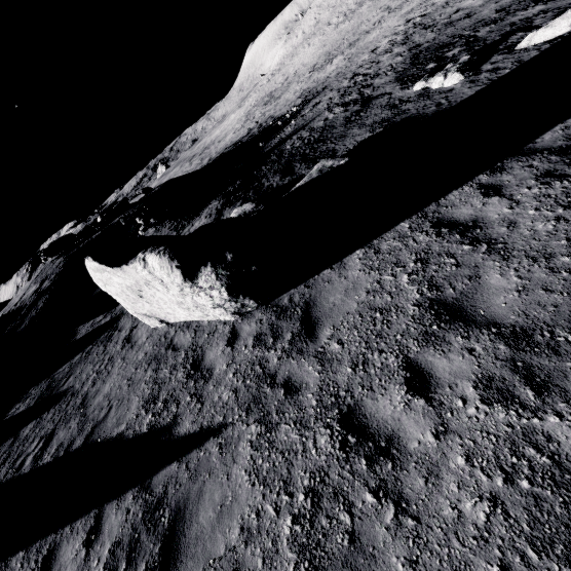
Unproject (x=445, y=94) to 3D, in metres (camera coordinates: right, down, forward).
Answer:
(5.10, -6.08, 11.03)

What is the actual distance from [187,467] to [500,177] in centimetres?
766

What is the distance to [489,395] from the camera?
3737 mm

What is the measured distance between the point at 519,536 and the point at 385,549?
3.90ft

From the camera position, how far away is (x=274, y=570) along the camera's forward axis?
11.6 feet

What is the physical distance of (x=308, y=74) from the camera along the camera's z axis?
43876mm

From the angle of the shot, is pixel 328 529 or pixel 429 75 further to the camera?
pixel 429 75

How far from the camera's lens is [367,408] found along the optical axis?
4399 mm

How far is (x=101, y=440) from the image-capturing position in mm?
7049

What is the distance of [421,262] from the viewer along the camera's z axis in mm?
5850

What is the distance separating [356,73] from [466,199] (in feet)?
69.3

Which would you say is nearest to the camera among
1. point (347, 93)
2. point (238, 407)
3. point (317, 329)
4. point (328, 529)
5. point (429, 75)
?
point (328, 529)

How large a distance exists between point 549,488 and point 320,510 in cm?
228

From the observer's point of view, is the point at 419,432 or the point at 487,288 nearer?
the point at 419,432

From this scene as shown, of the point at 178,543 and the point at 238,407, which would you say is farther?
the point at 238,407

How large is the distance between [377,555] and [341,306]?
3.72 m

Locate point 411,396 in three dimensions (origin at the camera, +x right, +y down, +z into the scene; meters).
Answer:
(1.60, 1.44, 4.19)

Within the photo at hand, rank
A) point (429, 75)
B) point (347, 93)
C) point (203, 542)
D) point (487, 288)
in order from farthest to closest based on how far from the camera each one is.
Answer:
1. point (347, 93)
2. point (429, 75)
3. point (487, 288)
4. point (203, 542)

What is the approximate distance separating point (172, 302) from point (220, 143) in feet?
198

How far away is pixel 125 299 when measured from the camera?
8.84 meters

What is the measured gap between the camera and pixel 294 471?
427cm

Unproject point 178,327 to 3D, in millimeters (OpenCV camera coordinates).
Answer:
(-3024, 1194, 9061)

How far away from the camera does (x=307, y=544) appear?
3.57m
